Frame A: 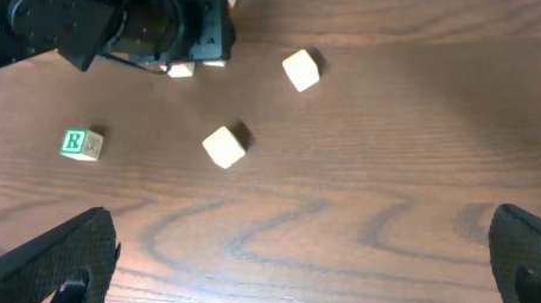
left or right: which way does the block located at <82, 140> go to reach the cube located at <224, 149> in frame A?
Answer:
Right
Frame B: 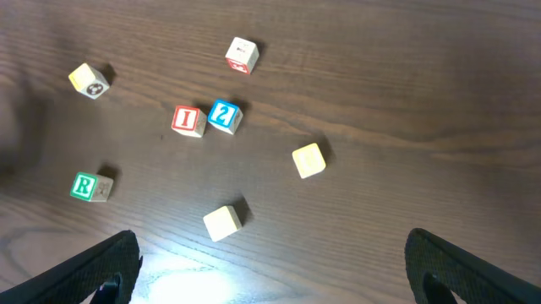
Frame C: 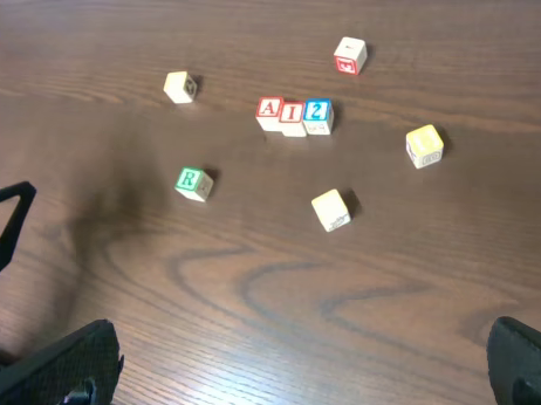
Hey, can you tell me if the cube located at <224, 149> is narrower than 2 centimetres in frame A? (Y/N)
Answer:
N
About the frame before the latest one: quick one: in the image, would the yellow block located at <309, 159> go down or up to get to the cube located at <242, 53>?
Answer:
Up
